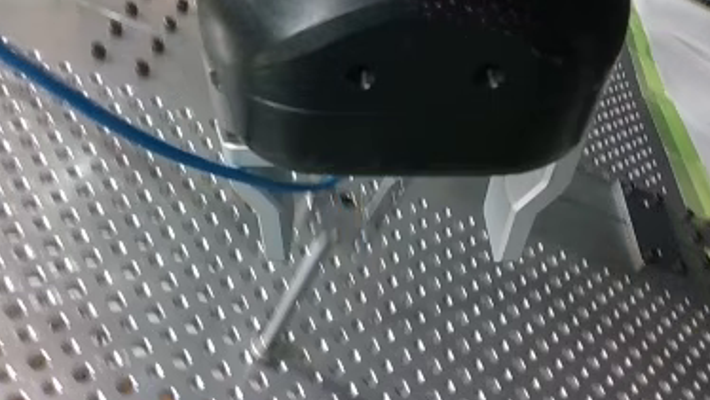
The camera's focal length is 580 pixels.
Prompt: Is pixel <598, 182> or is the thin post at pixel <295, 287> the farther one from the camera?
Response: pixel <598, 182>

